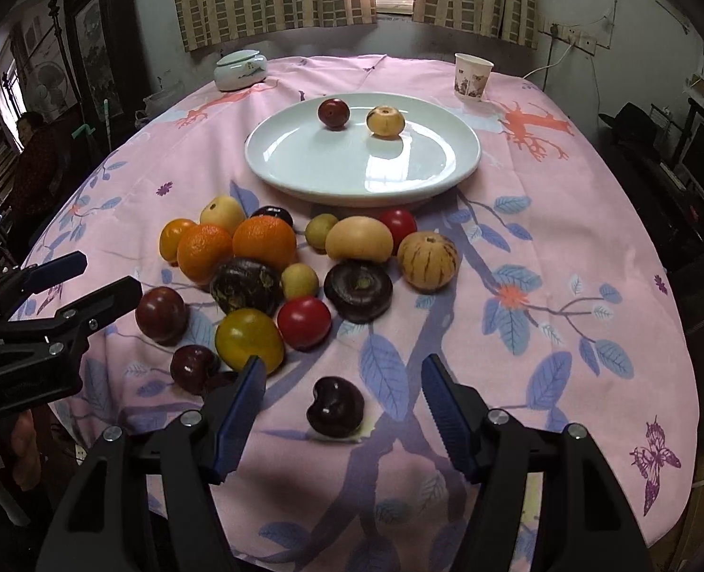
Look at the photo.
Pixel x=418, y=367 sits 7 inches from the camera.
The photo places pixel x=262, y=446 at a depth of 5 inches.
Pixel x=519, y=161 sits 12 inches from the camera.
